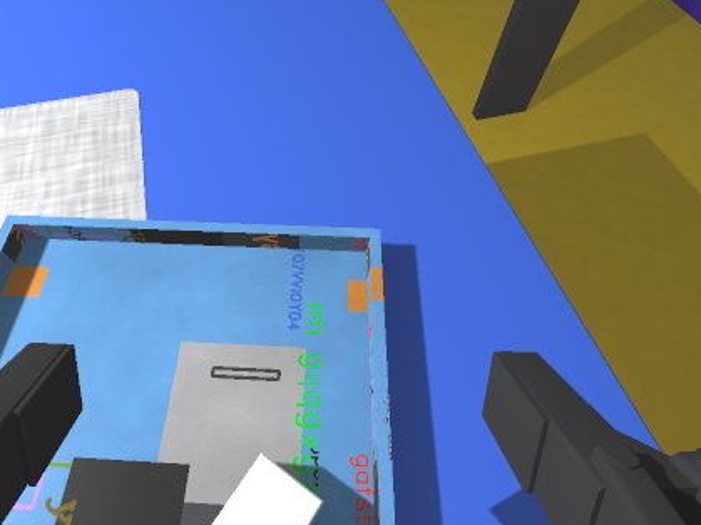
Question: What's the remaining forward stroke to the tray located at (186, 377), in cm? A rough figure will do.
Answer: 10

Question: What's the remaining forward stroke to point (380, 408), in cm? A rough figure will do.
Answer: 7

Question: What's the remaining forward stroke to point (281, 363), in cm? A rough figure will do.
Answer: 10

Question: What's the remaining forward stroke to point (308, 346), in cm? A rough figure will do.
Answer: 11

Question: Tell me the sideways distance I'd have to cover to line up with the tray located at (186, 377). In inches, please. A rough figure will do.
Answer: 2 to the left

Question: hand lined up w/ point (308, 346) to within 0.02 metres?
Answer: no

